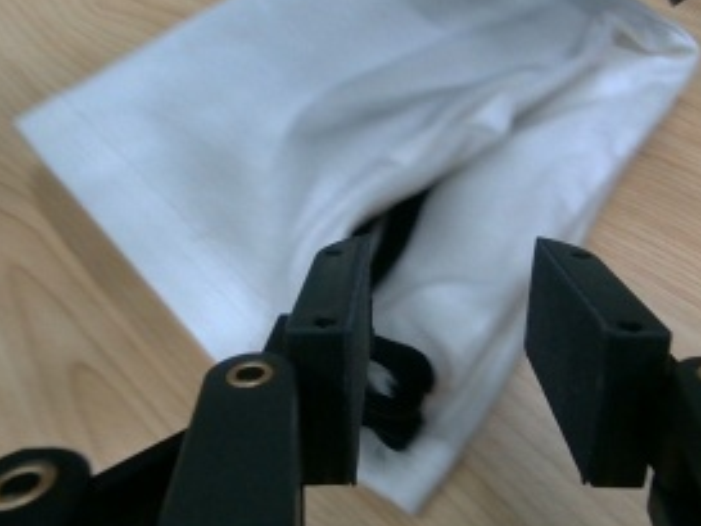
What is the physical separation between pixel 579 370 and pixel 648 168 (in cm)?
12.8

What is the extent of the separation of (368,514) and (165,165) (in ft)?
0.432

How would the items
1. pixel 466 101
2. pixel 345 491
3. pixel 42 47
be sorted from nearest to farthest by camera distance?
pixel 345 491 → pixel 466 101 → pixel 42 47

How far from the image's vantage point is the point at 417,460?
138mm

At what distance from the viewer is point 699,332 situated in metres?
0.146

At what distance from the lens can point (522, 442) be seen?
0.138 m

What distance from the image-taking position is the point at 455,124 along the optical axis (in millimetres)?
184

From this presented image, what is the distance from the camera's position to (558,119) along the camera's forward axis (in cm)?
18.7

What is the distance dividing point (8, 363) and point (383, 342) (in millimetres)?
115

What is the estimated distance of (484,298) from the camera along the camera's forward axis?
153 mm

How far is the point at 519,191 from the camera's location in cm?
17.2

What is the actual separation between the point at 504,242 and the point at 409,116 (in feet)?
0.190

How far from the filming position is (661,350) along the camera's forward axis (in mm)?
68

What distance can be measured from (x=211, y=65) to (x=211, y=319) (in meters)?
0.109

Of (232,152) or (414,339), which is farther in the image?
(232,152)

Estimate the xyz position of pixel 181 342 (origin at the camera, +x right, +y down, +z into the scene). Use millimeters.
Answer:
(-49, 23, 169)

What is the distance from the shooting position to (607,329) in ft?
0.230

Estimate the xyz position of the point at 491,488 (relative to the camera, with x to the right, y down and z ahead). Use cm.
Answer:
(3.4, 5.5, 13.4)

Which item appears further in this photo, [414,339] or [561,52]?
[561,52]

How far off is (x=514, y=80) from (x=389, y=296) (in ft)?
0.308

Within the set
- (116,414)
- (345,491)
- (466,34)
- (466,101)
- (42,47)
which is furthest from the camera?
(42,47)

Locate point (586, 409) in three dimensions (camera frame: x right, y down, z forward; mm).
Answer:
(33, 21, 76)

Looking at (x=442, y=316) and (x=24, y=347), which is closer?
(x=442, y=316)
